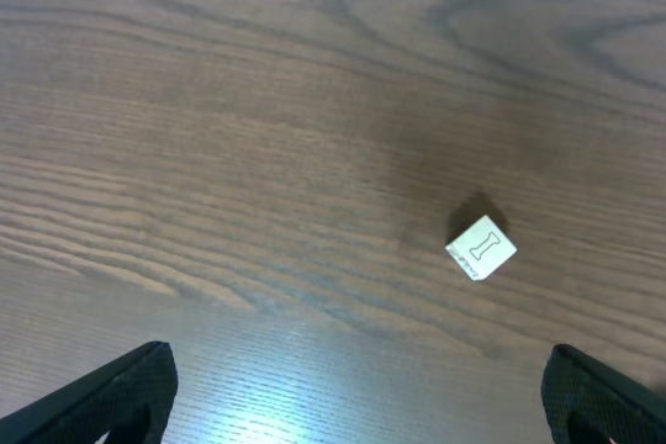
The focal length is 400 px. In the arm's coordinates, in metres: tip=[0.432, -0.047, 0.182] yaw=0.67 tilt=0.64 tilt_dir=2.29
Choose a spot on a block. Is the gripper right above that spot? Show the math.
Block: pixel (482, 248)
Spot straight below the gripper: (362, 320)
Error right in the image ≈ 0.077 m
Error up in the image ≈ 0.047 m
Image right, in the arm's axes = (cos(yaw), sin(yaw)) = (cos(0.67), sin(0.67)) = (0.784, 0.621)
Image up, in the arm's axes = (-sin(yaw), cos(yaw)) = (-0.621, 0.784)
Move = error right · image right + error up · image up = 0.077 · (0.784, 0.621) + 0.047 · (-0.621, 0.784) = (0.031, 0.085) m
Target = tip + move = (0.432, -0.047) + (0.031, 0.085) = (0.463, 0.038) m
Distance to move = √(0.031² + 0.085²) = 0.090 m
Lined up (within 0.02 m)? 0.090 ≥ 0.02, so no
